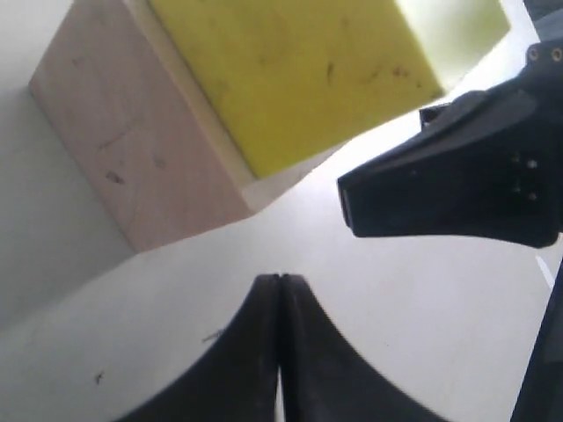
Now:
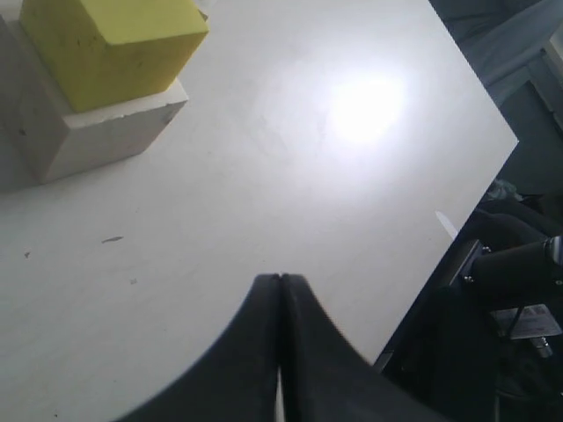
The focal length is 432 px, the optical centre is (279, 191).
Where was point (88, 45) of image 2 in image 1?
[361, 81]
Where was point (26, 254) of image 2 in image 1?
[98, 378]
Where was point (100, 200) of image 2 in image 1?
[203, 270]
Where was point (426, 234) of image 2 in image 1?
[530, 292]
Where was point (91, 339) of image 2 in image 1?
out of view
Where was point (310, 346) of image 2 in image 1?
on the gripper
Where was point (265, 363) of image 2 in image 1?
on the gripper
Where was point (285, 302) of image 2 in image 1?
on the gripper
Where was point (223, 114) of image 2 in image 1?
hidden
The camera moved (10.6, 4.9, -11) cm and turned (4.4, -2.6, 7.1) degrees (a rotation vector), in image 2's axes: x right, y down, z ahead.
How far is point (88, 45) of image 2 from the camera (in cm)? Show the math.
Same point in image 1: (361, 81)
Lens distortion: small
With the camera's turn undone = (361, 81) rotated by (-4.4, 2.6, -7.1) degrees = (368, 104)
Parallax in x = 368 - 88 = 280 px
Pixels from centre = 368 - 279 = 89 px
Depth = (focal length * move right - pixels from centre * move ahead) / parallax = (432 * 10.6 - 89 * (-11)) / 280 = (4579.2 - (-979)) / 280 = 5558.2 / 280 = 19.9 cm
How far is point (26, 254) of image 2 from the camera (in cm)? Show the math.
Same point in image 1: (98, 378)
Lens distortion: small
With the camera's turn undone = (98, 378) rotated by (-4.4, 2.6, -7.1) degrees = (141, 436)
Parallax in y = 436 - 254 = 182 px
Pixels from centre = 436 - 191 = 245 px
Depth = (focal length * move down - pixels from centre * move ahead) / parallax = (432 * 4.9 - 245 * (-11)) / 182 = (2116.8 - (-2695)) / 182 = 4811.8 / 182 = 26.4 cm
